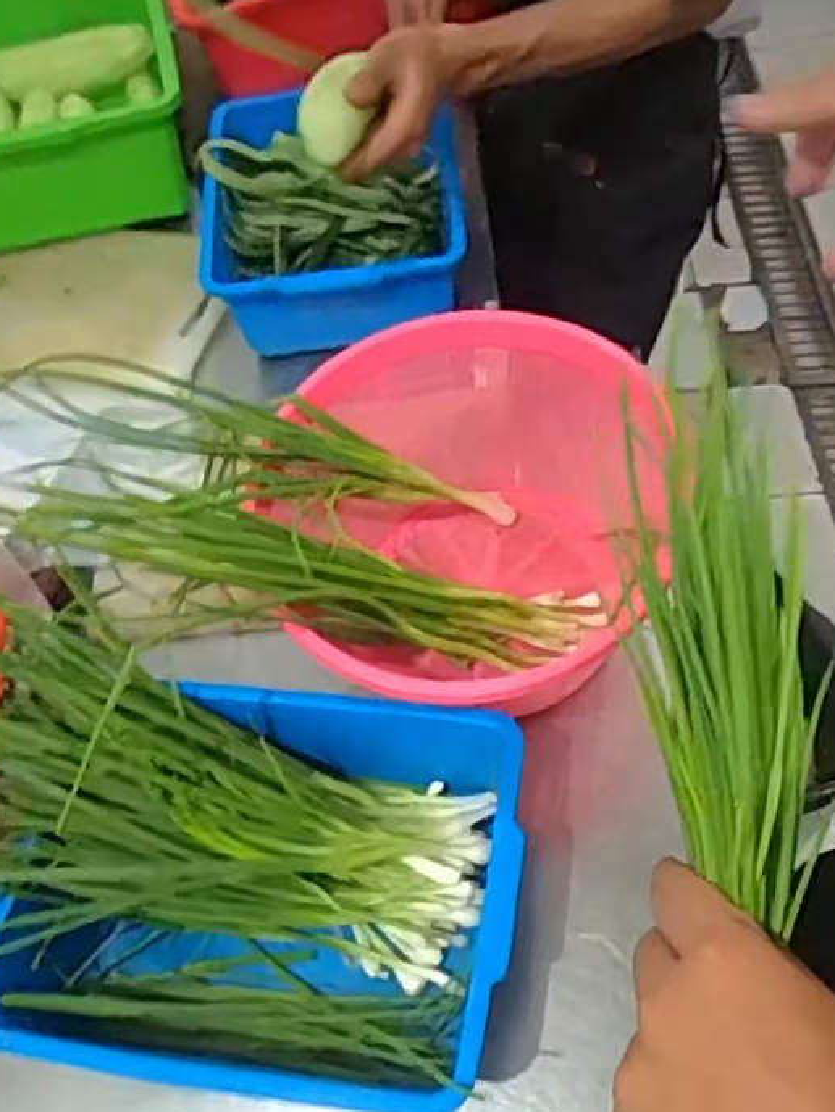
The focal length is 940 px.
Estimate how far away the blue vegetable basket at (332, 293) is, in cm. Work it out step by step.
Endpoints: (198, 226), (467, 226)
Actual size ≈ 26.1 cm
Size in the image = 467 − 198 = 269 px
Distance = focal length × actual size / size in the image = 940 × 26.1 / 269 = 91.2 cm
